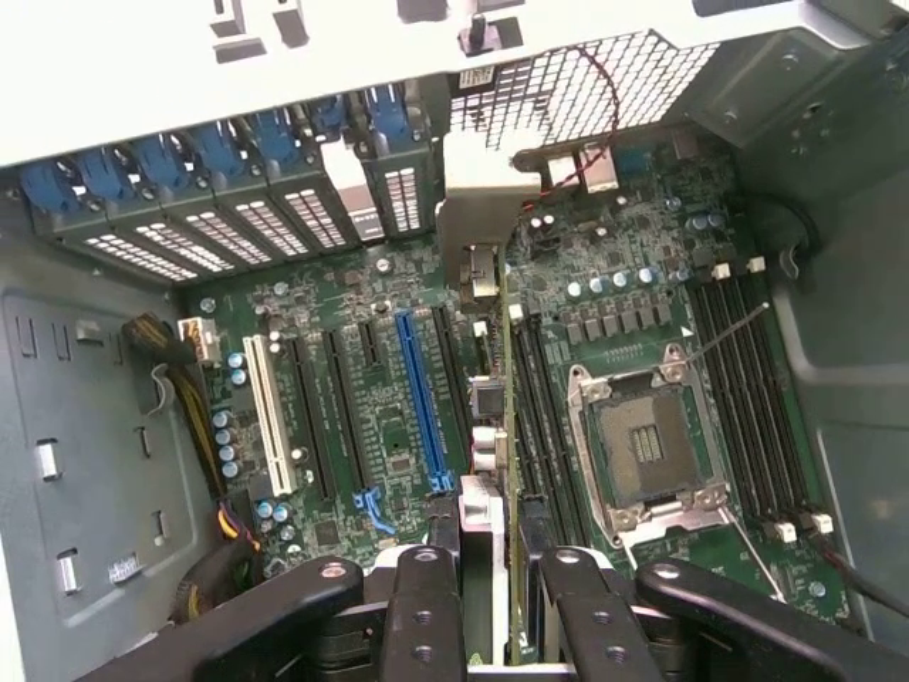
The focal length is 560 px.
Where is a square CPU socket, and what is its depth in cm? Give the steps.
Position in the image: (642, 429)
Endpoints: (636, 395), (657, 499)
Apparent size = sqrt((657 - 636)^2 + (499 - 395)^2) = 106 px
Real size: about 5.8 cm
Distance from the camera = focal length * real size / apparent size = 560 * 5.8 / 106 = 30.6 cm
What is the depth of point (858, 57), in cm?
19.6
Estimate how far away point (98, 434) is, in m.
0.22
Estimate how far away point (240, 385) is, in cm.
30.4
